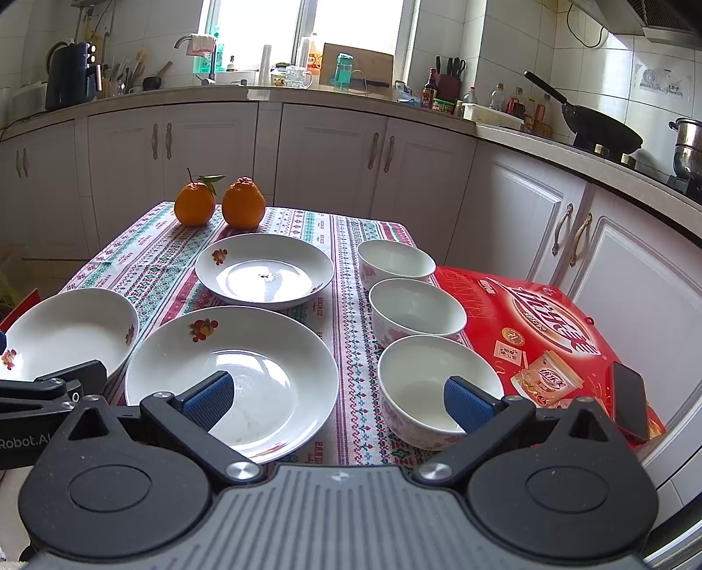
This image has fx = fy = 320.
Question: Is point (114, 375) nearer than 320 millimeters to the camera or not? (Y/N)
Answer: Y

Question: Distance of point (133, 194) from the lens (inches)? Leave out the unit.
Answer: 42.9

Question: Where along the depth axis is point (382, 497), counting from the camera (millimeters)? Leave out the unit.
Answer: 49

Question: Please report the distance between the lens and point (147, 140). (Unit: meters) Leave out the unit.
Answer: 0.979

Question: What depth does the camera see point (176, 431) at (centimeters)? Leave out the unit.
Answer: 6.8

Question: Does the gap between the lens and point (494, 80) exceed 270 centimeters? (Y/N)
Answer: N

